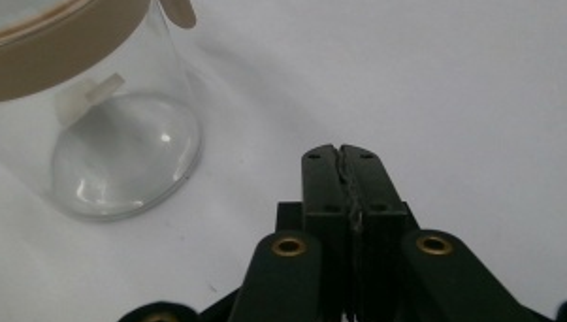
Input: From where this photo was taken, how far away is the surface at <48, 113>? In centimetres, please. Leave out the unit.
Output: 12.5
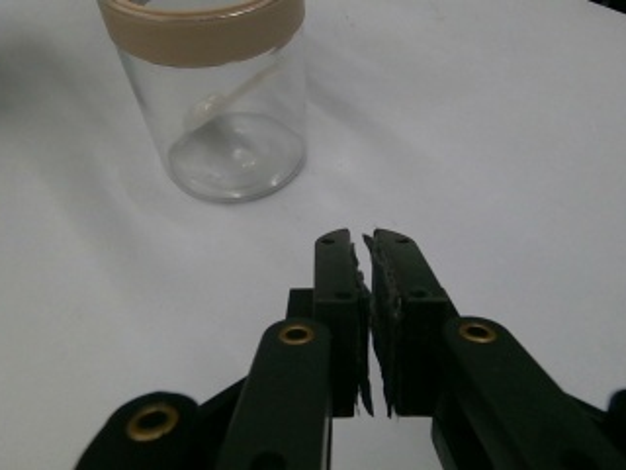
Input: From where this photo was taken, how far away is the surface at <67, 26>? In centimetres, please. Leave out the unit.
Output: 32.5
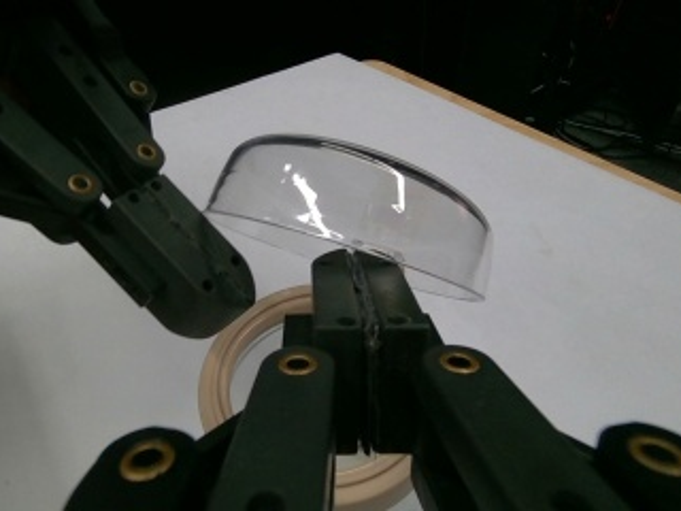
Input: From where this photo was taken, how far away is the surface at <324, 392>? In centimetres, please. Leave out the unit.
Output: 6.2
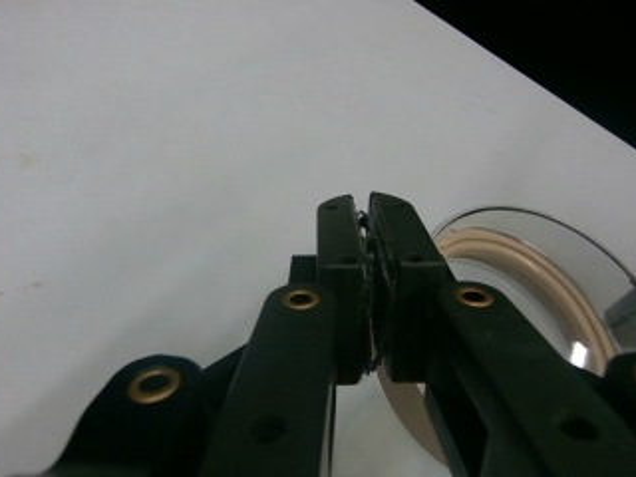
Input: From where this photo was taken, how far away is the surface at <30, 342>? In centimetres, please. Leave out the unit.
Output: 17.3
